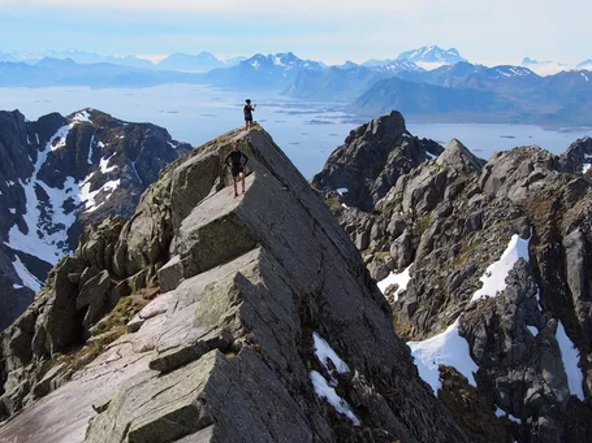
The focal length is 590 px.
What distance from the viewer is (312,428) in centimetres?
1510

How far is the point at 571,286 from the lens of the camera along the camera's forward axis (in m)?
52.0

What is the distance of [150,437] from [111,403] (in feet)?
10.6

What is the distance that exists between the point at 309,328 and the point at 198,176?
34.7 feet

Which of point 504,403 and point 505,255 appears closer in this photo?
point 504,403

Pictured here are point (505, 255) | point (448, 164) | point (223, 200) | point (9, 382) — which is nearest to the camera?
point (223, 200)

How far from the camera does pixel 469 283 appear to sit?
176 ft

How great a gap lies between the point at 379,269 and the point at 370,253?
5911mm

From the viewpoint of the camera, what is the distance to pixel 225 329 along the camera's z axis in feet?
50.3

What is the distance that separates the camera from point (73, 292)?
2976 centimetres

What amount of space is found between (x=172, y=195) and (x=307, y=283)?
9.28 metres

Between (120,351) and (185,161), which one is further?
(185,161)

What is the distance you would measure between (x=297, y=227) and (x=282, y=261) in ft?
11.2

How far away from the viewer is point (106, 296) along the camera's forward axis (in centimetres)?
2827

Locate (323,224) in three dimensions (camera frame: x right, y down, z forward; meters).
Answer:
(1.33, 0.13, 28.98)

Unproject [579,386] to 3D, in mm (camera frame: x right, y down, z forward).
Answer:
(21631, 12617, 46022)

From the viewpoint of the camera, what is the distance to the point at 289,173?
29.4 m

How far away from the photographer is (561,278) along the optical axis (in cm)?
5264

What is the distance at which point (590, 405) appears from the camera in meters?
44.6

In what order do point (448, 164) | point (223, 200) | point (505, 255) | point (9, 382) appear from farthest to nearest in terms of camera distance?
point (448, 164), point (505, 255), point (9, 382), point (223, 200)

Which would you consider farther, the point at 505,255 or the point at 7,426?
the point at 505,255

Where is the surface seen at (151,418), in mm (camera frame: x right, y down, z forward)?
(-3003, 4104, 12116)

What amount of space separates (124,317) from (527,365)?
33672 millimetres
